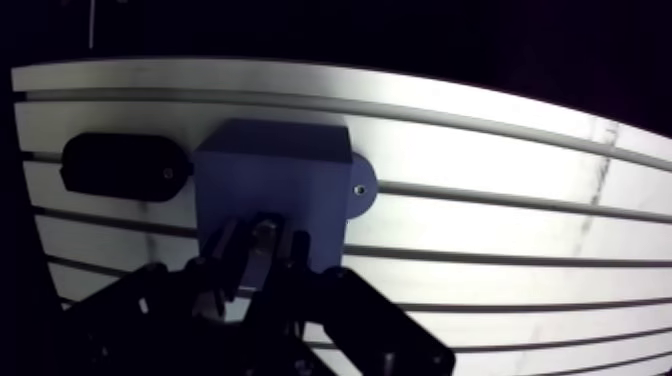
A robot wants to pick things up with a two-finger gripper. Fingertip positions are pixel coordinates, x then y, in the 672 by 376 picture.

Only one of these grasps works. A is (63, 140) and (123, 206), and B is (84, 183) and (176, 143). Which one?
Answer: A

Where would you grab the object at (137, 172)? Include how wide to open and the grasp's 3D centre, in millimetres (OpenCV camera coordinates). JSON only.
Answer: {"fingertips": [[123, 101], [131, 221]], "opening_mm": 90, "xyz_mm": [-144, -24, 240]}

